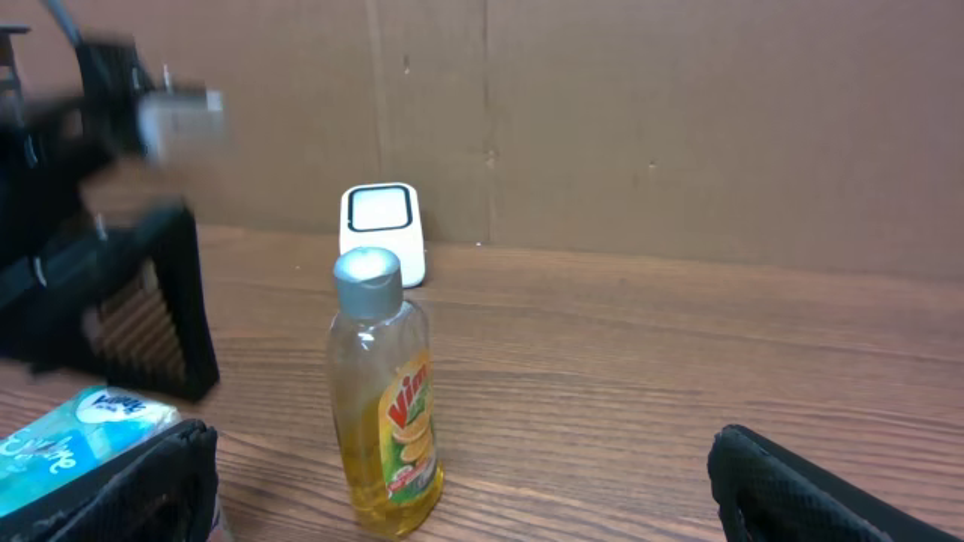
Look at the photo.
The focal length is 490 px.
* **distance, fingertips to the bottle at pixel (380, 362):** 14.6 cm
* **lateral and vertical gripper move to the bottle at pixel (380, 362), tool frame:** 4.7 cm to the left, 6.6 cm down
